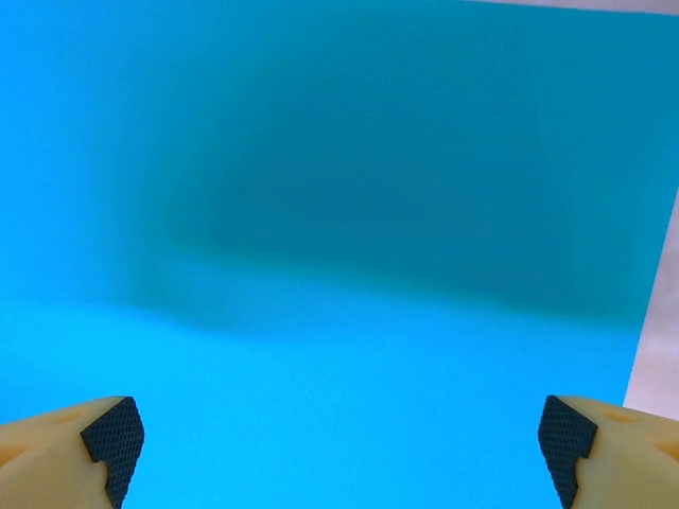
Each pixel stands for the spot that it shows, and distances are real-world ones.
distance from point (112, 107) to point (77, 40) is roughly 1.7 cm
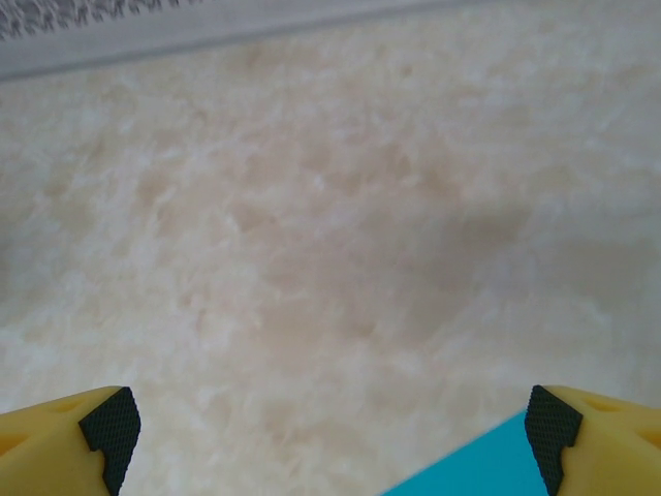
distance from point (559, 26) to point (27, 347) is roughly 56.7 cm
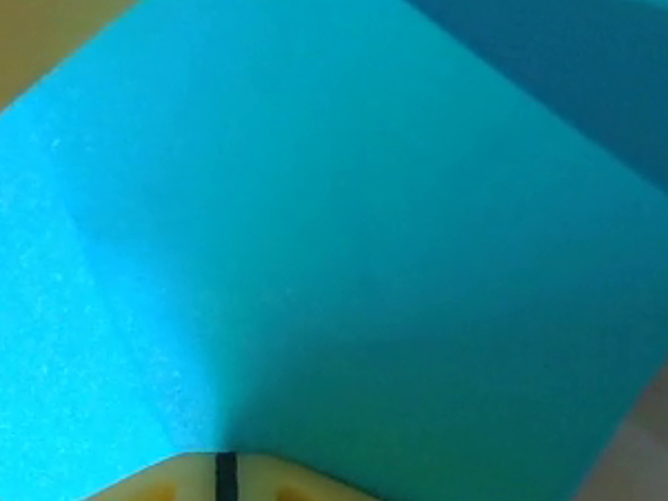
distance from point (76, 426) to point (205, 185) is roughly 4.2 cm
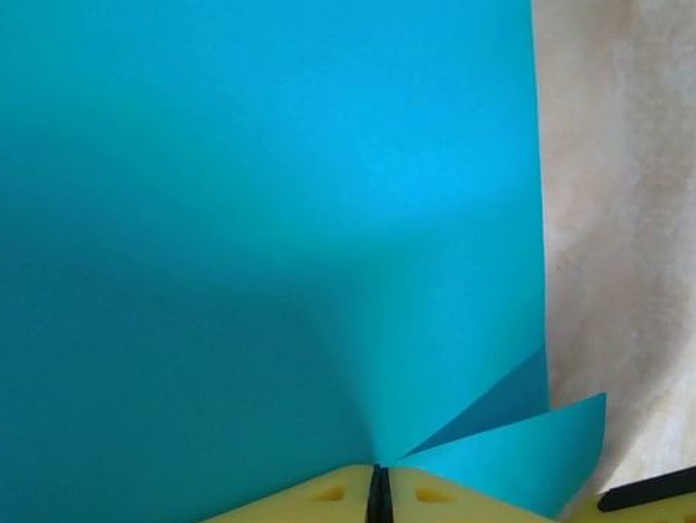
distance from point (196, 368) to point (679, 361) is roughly 16.9 cm
